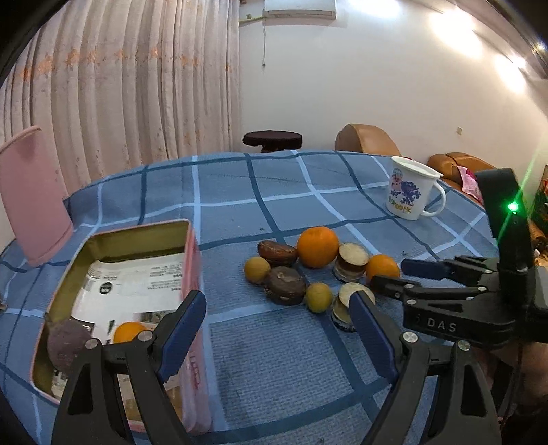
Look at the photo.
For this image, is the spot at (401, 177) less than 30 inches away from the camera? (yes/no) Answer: Yes.
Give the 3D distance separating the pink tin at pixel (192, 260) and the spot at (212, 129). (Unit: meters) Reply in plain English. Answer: The distance of the pink tin at pixel (192, 260) from the spot at (212, 129) is about 2.040 meters.
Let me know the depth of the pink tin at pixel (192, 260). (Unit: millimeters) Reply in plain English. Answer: The camera sees the pink tin at pixel (192, 260) at a depth of 176 millimeters.
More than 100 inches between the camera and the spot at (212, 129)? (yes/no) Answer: No.
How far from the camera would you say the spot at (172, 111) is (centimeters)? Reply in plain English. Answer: The spot at (172, 111) sits 116.1 centimeters from the camera.
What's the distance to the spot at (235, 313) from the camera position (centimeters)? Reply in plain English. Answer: The spot at (235, 313) appears at a camera distance of 17.5 centimeters.
